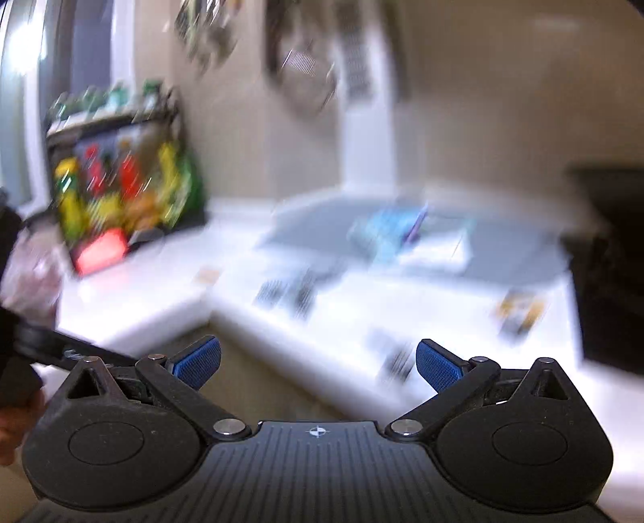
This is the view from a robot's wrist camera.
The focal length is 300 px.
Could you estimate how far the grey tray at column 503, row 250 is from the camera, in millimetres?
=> 408 millimetres
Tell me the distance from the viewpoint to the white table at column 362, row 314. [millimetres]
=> 286 millimetres
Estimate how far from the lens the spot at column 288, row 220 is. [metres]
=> 0.630 metres
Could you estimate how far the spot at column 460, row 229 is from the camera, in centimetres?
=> 49.5 centimetres
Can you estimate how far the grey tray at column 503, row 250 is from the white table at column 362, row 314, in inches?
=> 11.1 inches
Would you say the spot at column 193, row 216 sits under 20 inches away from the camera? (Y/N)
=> N
